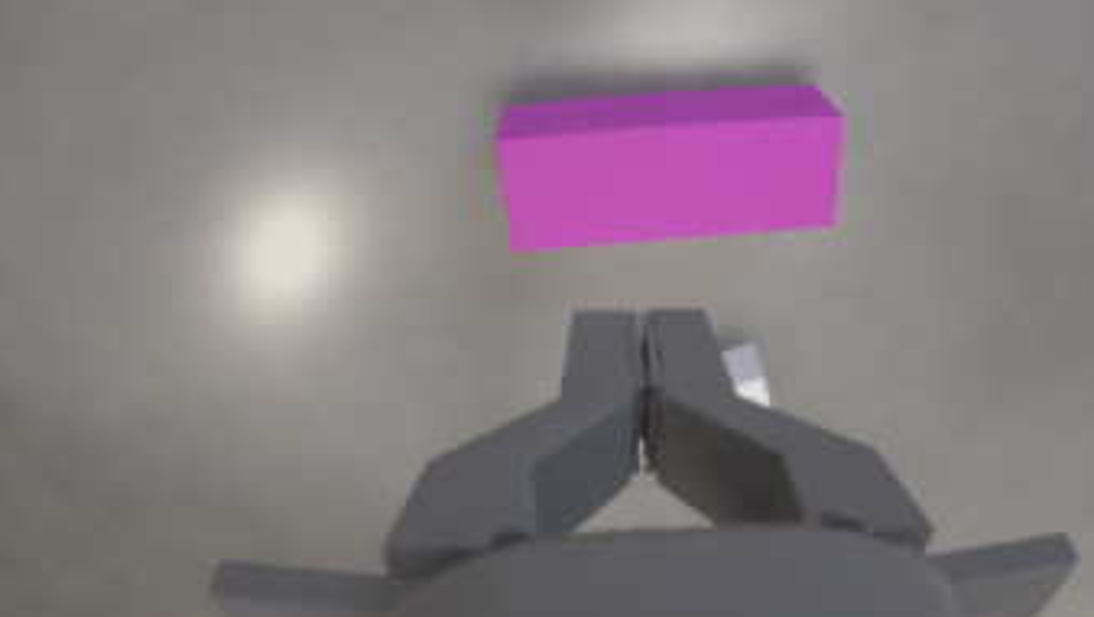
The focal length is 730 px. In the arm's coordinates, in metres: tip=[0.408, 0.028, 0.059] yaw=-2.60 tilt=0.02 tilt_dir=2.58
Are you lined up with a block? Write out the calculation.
Block: at (670, 167)
Where the gripper would land: (611, 144)
Offset right in the picture ~ 0.018 m
Offset up in the picture ~ -0.007 m
Picture right, in the arm's axes = (cos(yaw), sin(yaw)) = (cos(-2.60), sin(-2.60)) = (-0.857, -0.516)
Picture up, in the arm's axes = (-sin(yaw), cos(yaw)) = (0.516, -0.857)
Move = offset right * picture right + offset up * picture up = 0.018 * (-0.857, -0.516) + (-0.007) * (0.516, -0.857) = (-0.019, -0.003) m
Goal = tip + move = (0.408, 0.028) + (-0.019, -0.003) = (0.389, 0.025) m
Length of the move = sqrt((-0.019)**2 + (-0.003)**2) = 0.019 m
Lined up (within 0.02 m)? 0.019 < 0.02, so yes
